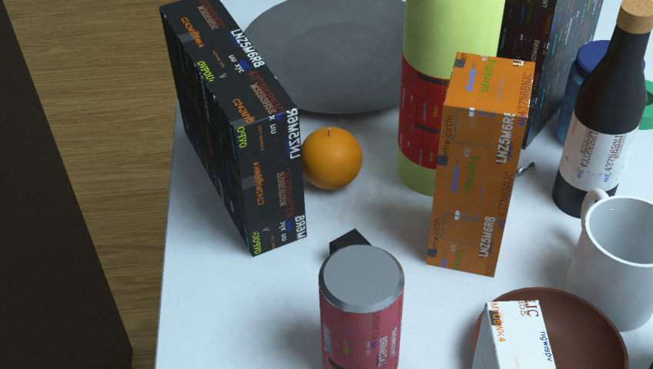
<question>Find the distance between the mug near column 609, row 273 and the camera. Report lengths in centimetres. Answer in JSON.</question>
<answer>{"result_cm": 64.1}</answer>
<question>What is the distance between the camera and the can near column 360, row 308 (centimetres)? Answer in JSON.</question>
<answer>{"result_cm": 56.7}</answer>
<question>So how far away from us is the box near column 238, row 122 in this picture (centimetres)? Answer in JSON.</question>
<answer>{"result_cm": 64.4}</answer>
<question>In terms of depth, which comes first from the camera: the spot at pixel column 590, row 265 or the spot at pixel column 266, row 41? Answer in JSON.</question>
<answer>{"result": "spot at pixel column 590, row 265"}</answer>
<question>Is the separation between the spot at pixel column 361, row 289 and the camera under 130 centimeters? Answer in JSON.</question>
<answer>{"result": true}</answer>
<question>How far into the scene is the spot at pixel column 635, row 294, counting from the camera (centimetres)? Answer in JSON.</question>
<answer>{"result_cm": 64.9}</answer>
